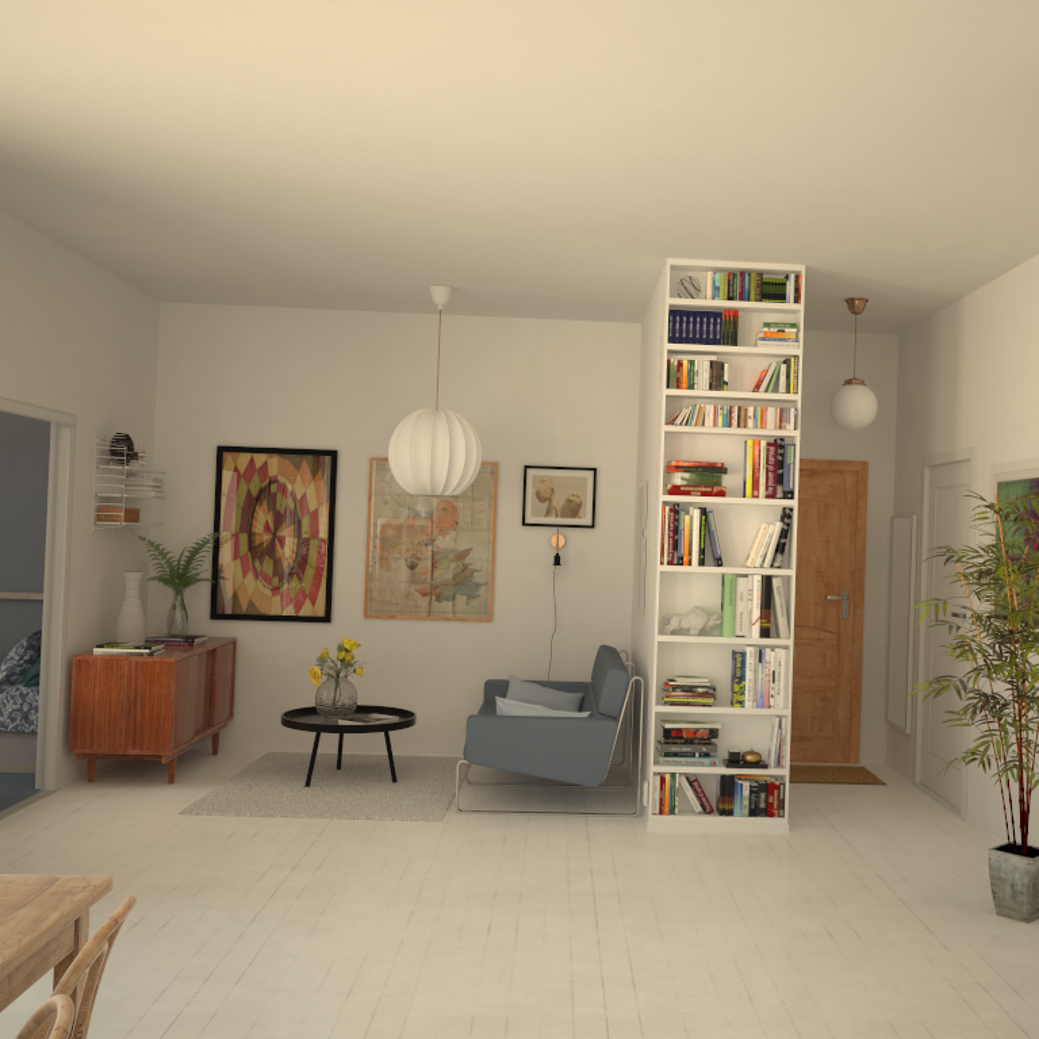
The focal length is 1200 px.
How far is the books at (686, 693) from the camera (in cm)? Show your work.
Opposite edges: (664, 692), (715, 693)
Physical size ≈ 26.0 cm
Size in pixels = √((715 − 664)² + (693 − 692)²) = 51 px
Distance from the camera = focal length × physical size / size in pixels = 1200 × 26.0 / 51 = 611.8 cm
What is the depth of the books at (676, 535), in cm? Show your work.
Opposite edges: (675, 505), (677, 564)
Physical size ≈ 30.2 cm
Size in pixels = √((677 − 675)² + (564 − 505)²) = 59 px
Distance from the camera = focal length × physical size / size in pixels = 1200 × 30.2 / 59 = 614.2 cm
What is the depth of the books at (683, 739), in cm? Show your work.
Opposite edges: (662, 734), (713, 744)
Physical size ≈ 26.8 cm
Size in pixels = √((713 − 662)² + (744 − 734)²) = 52 px
Distance from the camera = focal length × physical size / size in pixels = 1200 × 26.8 / 52 = 618.5 cm
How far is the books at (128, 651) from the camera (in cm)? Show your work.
Opposite edges: (92, 651), (164, 650)
Physical size ≈ 40.0 cm
Size in pixels = √((164 − 92)² + (651 − 650)²) = 72 px
Distance from the camera = focal length × physical size / size in pixels = 1200 × 40.0 / 72 = 666.7 cm
